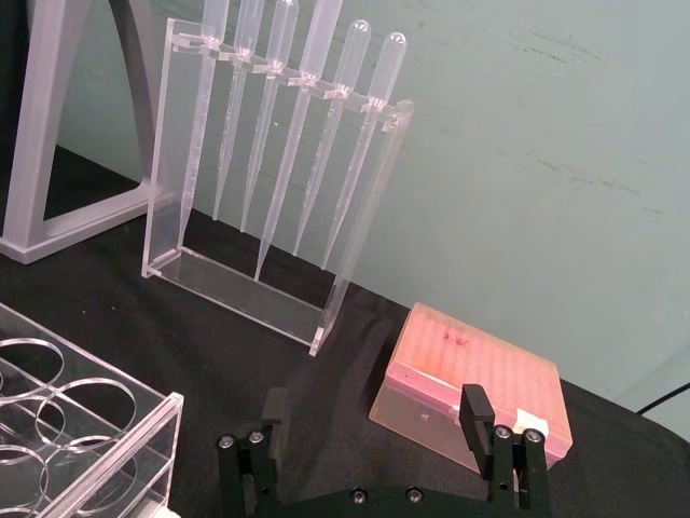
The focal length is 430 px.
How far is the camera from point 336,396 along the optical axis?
0.948 ft

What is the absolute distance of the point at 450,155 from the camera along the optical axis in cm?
60.6

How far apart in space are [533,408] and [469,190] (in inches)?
16.61

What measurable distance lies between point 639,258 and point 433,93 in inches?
14.40

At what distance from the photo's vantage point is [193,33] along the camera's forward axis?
261mm

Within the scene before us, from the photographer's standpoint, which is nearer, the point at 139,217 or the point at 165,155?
the point at 165,155

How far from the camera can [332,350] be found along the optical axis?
32.1cm

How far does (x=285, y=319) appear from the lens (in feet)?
1.100

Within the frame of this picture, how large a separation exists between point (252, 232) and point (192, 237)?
409 millimetres

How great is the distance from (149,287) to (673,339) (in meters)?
0.712

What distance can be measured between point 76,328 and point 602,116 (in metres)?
0.603

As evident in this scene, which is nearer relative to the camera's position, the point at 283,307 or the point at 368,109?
the point at 368,109

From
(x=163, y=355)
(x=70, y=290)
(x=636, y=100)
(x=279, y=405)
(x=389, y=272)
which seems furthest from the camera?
(x=389, y=272)

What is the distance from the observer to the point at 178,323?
307mm

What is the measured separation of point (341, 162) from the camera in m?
0.687

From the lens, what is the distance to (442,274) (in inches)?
27.11

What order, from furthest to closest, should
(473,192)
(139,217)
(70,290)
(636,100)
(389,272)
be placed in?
(389,272)
(473,192)
(636,100)
(139,217)
(70,290)

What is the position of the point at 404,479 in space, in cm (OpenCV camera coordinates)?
(3.6, 13.2, 25.4)

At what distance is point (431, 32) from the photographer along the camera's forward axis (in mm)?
553

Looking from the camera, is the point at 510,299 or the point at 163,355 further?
the point at 510,299

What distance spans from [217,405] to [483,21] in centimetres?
53.5

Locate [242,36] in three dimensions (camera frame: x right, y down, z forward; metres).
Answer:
(-0.063, -0.137, 0.259)

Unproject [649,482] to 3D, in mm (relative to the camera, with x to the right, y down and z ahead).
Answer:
(222, 162, 307)
